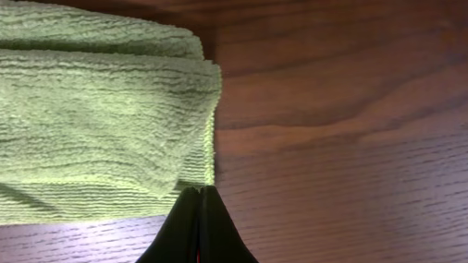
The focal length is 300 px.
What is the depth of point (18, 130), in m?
0.144
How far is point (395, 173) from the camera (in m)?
0.183
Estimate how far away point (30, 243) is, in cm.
17.4
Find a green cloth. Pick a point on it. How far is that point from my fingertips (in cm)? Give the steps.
Where the fingertips would meet: pixel (196, 210), depth ≈ 9.5 cm
Green cloth: pixel (61, 95), depth ≈ 14.0 cm
Forward = object depth - fingertip depth = 14.0 - 9.5 = 4.5 cm
Right of the fingertips ≈ -6.3 cm
Down from the fingertips ≈ -3.7 cm
Total distance = √(forward² + right² + down²) = √(4.5² + (-6.3)² + (-3.7)²) = 8.6 cm
